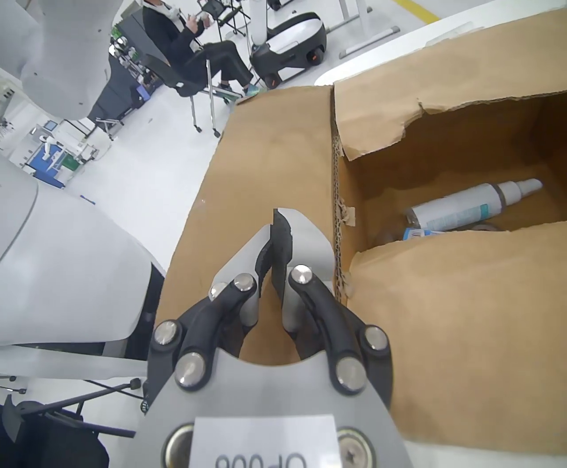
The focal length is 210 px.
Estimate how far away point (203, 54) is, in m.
1.598
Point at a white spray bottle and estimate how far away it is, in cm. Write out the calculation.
Position in the image: (464, 205)
Edge pixels: (466, 188), (477, 222)
Span in the image = sqrt((477 - 466)^2 + (222 - 188)^2) = 36 px
Physical span: about 3.9 cm
Depth = focal length * physical span / span in the image = 210 * 3.9 / 36 = 22.8 cm
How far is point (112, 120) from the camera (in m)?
3.888
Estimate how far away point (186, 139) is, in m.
2.425
